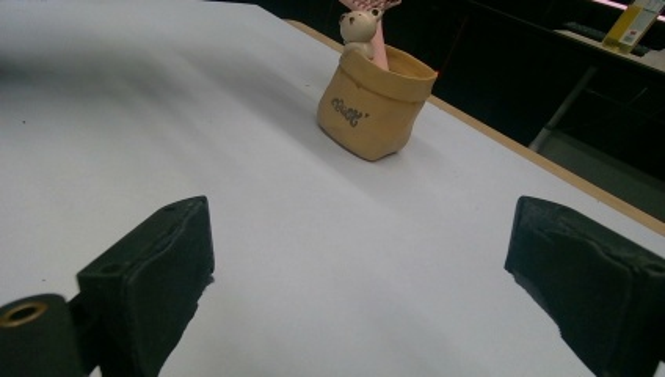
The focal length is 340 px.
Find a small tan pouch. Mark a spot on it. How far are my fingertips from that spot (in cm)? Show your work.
Where the fingertips would meet: pixel (358, 208), depth ≈ 11.2 cm
Small tan pouch: pixel (372, 99), depth ≈ 26.0 cm
Ahead = object depth - fingertip depth = 26.0 - 11.2 = 14.8 cm
Right of the fingertips ≈ 2.2 cm
Down from the fingertips ≈ -7.4 cm
Straight-line distance = √(ahead² + right² + down²) = √(14.8² + 2.2² + (-7.4)²) = 16.7 cm
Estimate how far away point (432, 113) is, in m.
0.425
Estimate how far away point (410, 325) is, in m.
0.173
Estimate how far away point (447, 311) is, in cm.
18.6
